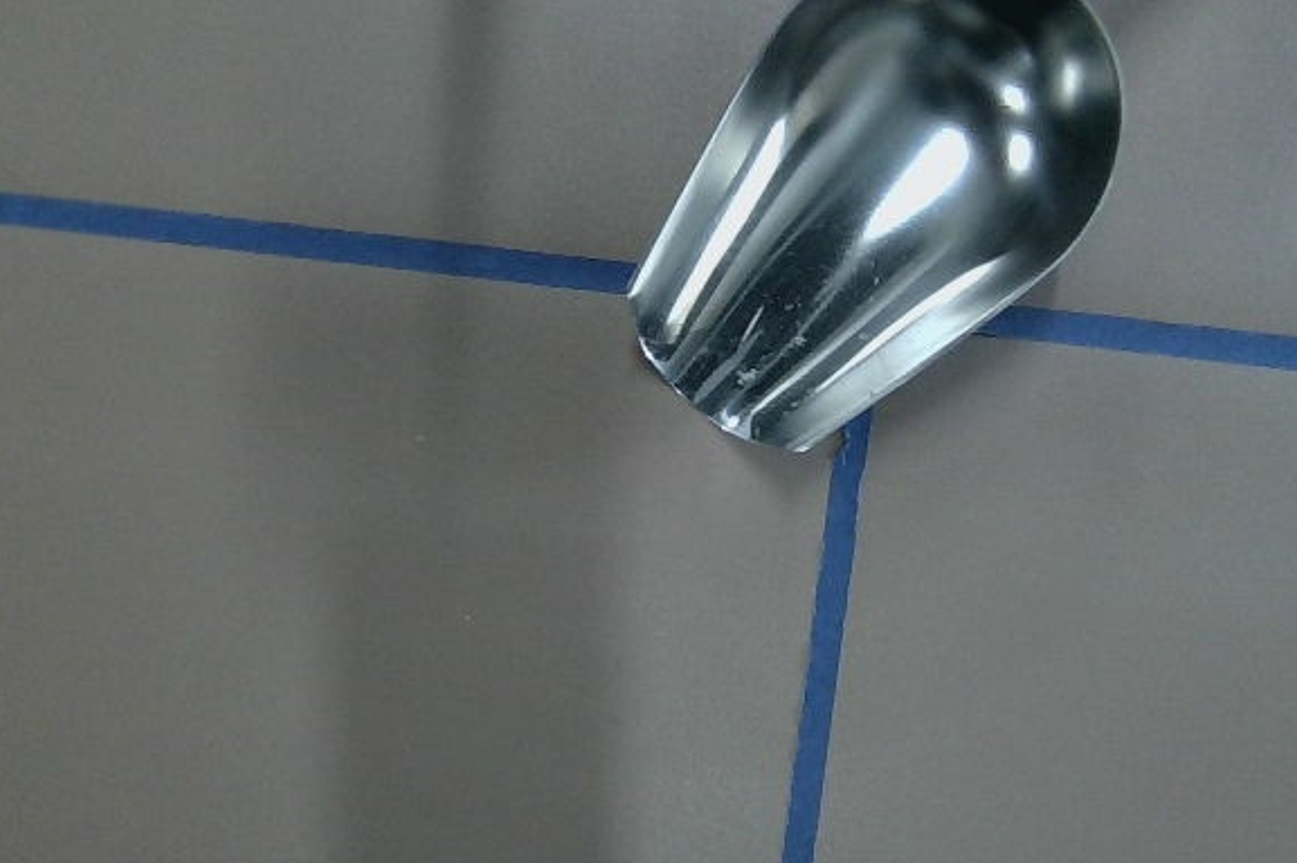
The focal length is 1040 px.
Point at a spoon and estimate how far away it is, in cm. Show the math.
Location: (907, 160)
Edges: (763, 56), (1067, 248)
Apparent span = √((1067 - 763)² + (248 - 56)²) = 360 px
Actual span ≈ 10.0 cm
Distance from the camera = focal length · actual span / apparent span = 1040 · 10.0 / 360 = 28.9 cm
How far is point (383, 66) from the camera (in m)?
0.323
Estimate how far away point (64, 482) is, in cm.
33.7
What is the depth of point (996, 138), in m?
0.295
